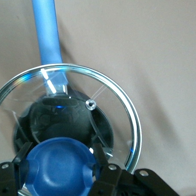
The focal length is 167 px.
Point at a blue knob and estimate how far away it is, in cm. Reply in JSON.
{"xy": [60, 163], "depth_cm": 13.9}
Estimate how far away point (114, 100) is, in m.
0.310
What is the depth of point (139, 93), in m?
0.348
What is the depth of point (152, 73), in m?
0.339
